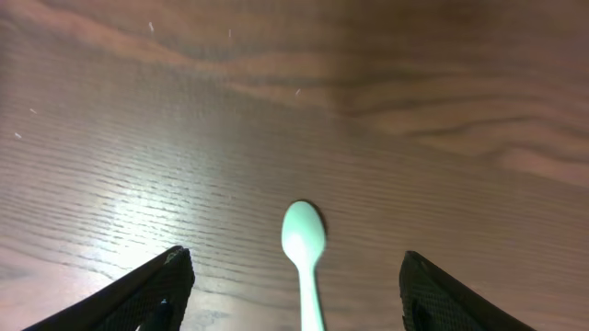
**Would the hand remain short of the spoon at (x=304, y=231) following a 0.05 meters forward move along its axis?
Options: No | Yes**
Yes

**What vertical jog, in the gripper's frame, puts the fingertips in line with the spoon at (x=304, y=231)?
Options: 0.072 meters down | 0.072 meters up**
0.072 meters down

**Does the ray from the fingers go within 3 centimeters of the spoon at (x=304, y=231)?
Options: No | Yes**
No

